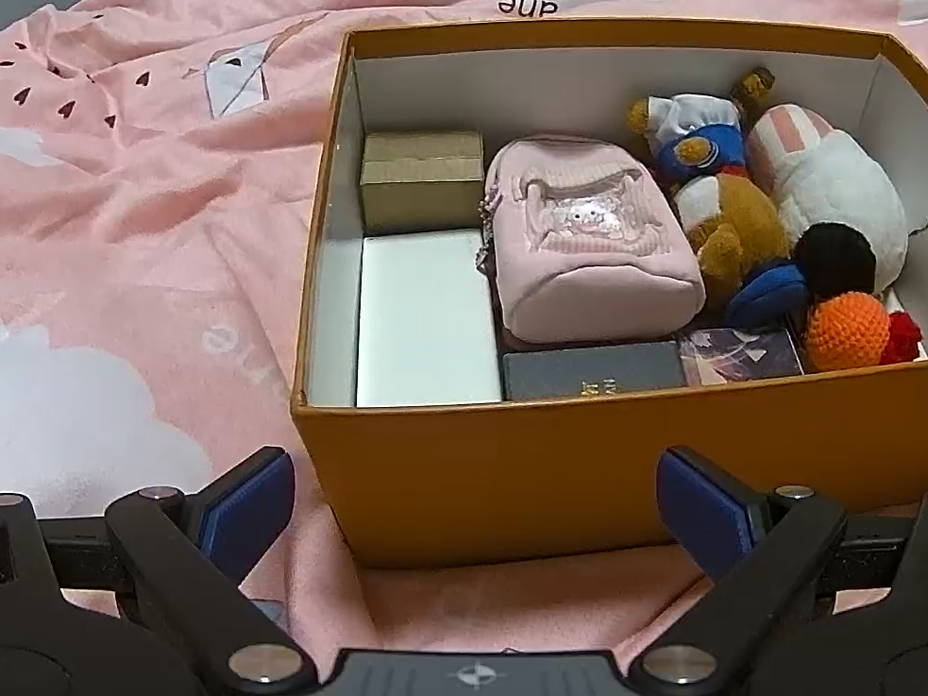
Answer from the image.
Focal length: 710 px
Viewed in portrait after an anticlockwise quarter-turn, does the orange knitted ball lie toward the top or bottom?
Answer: top
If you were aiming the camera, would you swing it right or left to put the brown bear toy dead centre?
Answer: right
